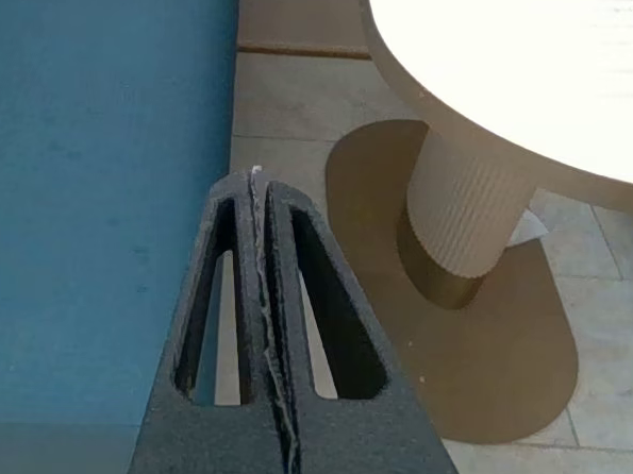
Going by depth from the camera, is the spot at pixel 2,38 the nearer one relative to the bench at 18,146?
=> No
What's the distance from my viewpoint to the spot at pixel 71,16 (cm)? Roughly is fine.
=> Depth: 92 cm.
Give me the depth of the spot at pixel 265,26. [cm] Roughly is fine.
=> About 176 cm.
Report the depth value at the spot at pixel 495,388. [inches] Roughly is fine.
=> About 48 in from the camera.
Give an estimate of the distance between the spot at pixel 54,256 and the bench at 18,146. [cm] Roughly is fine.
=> I'd say 17 cm.
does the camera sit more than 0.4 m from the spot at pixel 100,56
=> Yes
